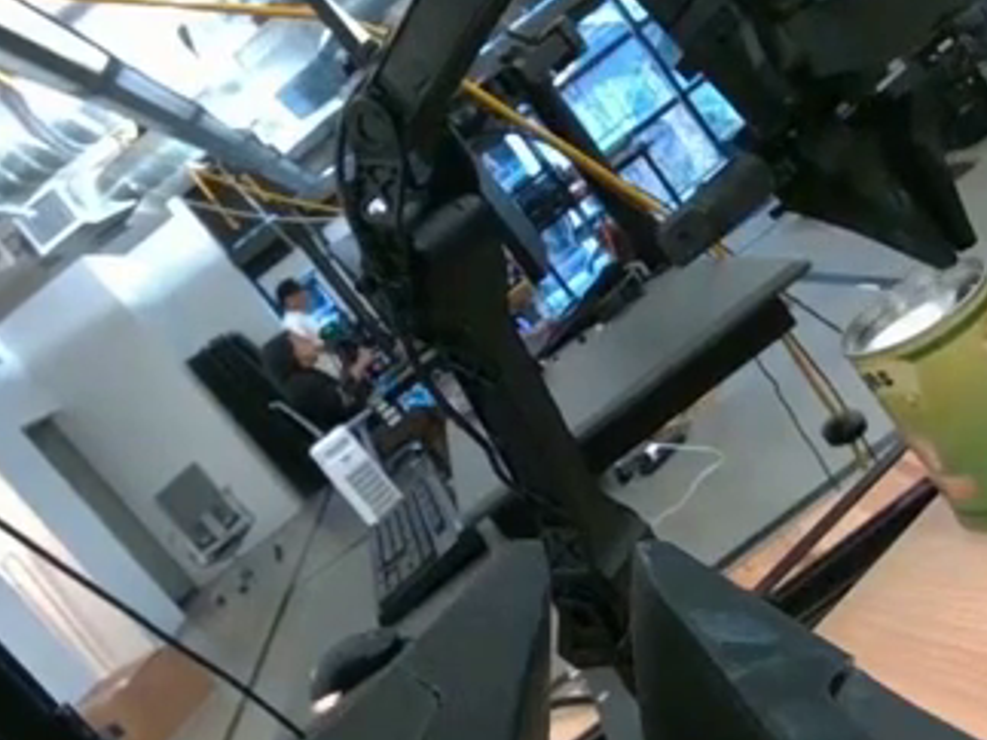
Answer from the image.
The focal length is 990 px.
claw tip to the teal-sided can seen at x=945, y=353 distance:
342 millimetres
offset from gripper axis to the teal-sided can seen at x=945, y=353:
169 millimetres right and 66 millimetres down
